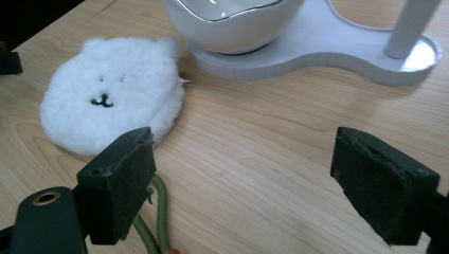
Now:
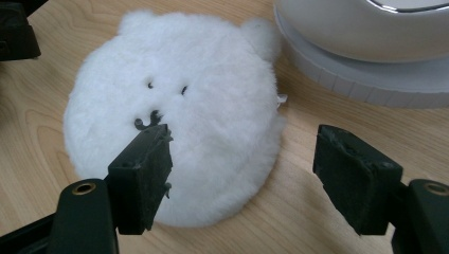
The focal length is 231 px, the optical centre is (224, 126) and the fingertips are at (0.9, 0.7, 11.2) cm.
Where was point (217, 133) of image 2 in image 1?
[140, 96]
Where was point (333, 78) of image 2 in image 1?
[214, 67]
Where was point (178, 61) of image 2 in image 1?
[119, 63]
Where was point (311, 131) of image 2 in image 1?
[205, 98]
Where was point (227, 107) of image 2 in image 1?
[146, 82]
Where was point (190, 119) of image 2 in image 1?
[126, 93]
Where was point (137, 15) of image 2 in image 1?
[93, 40]
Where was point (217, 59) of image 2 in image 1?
[141, 58]
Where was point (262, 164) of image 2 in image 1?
[168, 113]
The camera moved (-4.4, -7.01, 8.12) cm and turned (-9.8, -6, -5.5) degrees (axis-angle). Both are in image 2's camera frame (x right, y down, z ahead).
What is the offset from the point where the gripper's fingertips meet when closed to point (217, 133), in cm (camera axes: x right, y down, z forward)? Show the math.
In image 1: (140, 96)
Lens distortion: small
Without the rotation = (140, 96) rotated by (9.8, 6, 5.5) degrees = (169, 49)
Shift in y = 49 - 133 = -84 px
Pixels from centre = 49 - 126 = -77 px
Depth = (focal length * move down - pixels from centre * move ahead) / shift = (231 * (-7.01) - (-77) * 8.12) / (-84) = (-1619.31 - (-625.24)) / (-84) = -994.07 / (-84) = 11.8 cm
Right of the camera = (x - centre x) * depth / focal length = (217 - 224) * 11.8 / 231 = -0.4 cm
Down from the camera = (y - centre y) * depth / focal length = (133 - 126) * 11.8 / 231 = 0.4 cm
From the fingertips = (right, down, depth) - fingertips = (-0.4, 0.4, 11.8) - (0.9, 0.7, 11.2) = (-1.3, -0.3, 0.6) cm
Is that point where the fingertips would close? maybe
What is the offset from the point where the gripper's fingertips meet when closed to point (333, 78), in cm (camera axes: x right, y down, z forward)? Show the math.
In image 1: (214, 67)
Lens distortion: small
Without the rotation = (214, 67) rotated by (9.8, 6, 5.5) degrees = (246, 23)
Shift in x = 246 - 333 = -87 px
Pixels from centre = 246 - 224 = 22 px
Depth = (focal length * move right - pixels from centre * move ahead) / shift = (231 * (-4.4) - 22 * 8.12) / (-87) = (-1016.4 - 178.64) / (-87) = -1195.04 / (-87) = 13.7 cm
Right of the camera = (x - centre x) * depth / focal length = (333 - 224) * 13.7 / 231 = 6.5 cm
Down from the camera = (y - centre y) * depth / focal length = (78 - 126) * 13.7 / 231 = -2.8 cm
From the fingertips = (right, down, depth) - fingertips = (6.5, -2.8, 13.7) - (0.9, 0.7, 11.2) = (5.6, -3.5, 2.5) cm
Is that point where the fingertips would close? no
